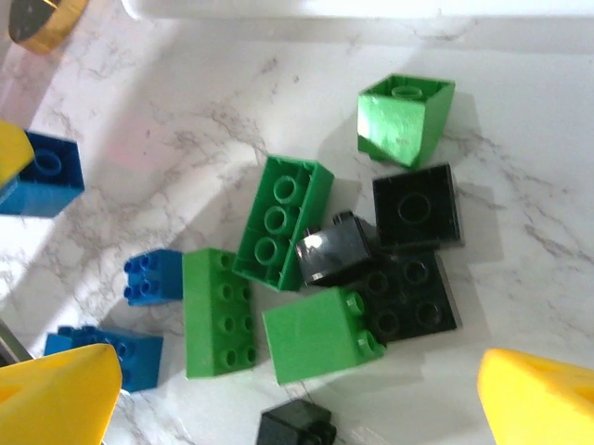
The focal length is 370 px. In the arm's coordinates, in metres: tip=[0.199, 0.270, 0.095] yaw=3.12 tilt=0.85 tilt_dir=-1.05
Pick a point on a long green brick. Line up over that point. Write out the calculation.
Long green brick: pixel (293, 190)
Where the gripper would land: (378, 352)
Error right in the image ≈ -0.038 m
Error up in the image ≈ 0.074 m
Image right, in the arm's axes = (cos(yaw), sin(yaw)) = (cos(3.12), sin(3.12)) = (-1.000, 0.022)
Image up, in the arm's axes = (-sin(yaw), cos(yaw)) = (-0.022, -1.000)
Move = error right · image right + error up · image up = -0.038 · (-1.000, 0.022) + 0.074 · (-0.022, -1.000) = (0.036, -0.075) m
New position = tip + move = (0.199, 0.270) + (0.036, -0.075) = (0.235, 0.195) m
Distance to move = √(0.036² + (-0.075)²) = 0.083 m
Lined up already (within 0.02 m)? 0.083 ≥ 0.02, so no
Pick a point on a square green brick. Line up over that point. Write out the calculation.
Square green brick: pixel (405, 108)
Where the gripper would land: (378, 352)
Error right in the image ≈ 0.020 m
Error up in the image ≈ 0.095 m
Image right, in the arm's axes = (cos(yaw), sin(yaw)) = (cos(3.12), sin(3.12)) = (-1.000, 0.022)
Image up, in the arm's axes = (-sin(yaw), cos(yaw)) = (-0.022, -1.000)
Move = error right · image right + error up · image up = 0.020 · (-1.000, 0.022) + 0.095 · (-0.022, -1.000) = (-0.022, -0.095) m
New position = tip + move = (0.199, 0.270) + (-0.022, -0.095) = (0.177, 0.175) m
Distance to move = √((-0.022)² + (-0.095)²) = 0.098 m
Lined up already (within 0.02 m)? 0.098 ≥ 0.02, so no
